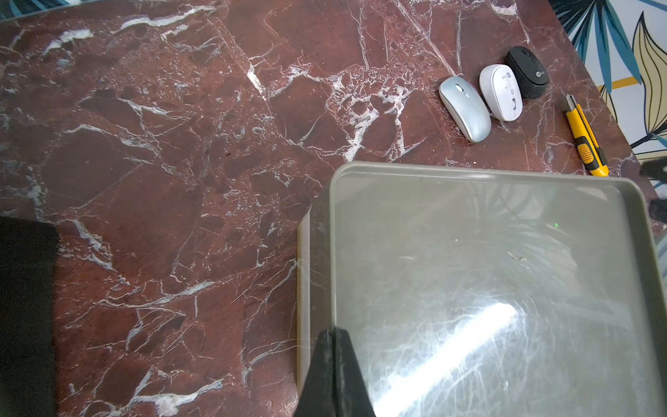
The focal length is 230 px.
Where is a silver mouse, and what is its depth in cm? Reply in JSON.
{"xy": [462, 99], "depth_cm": 37.7}
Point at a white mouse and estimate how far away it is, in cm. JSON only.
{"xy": [499, 86], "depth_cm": 39.3}
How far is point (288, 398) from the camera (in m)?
0.278
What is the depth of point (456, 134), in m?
0.393
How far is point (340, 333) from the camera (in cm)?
8.8
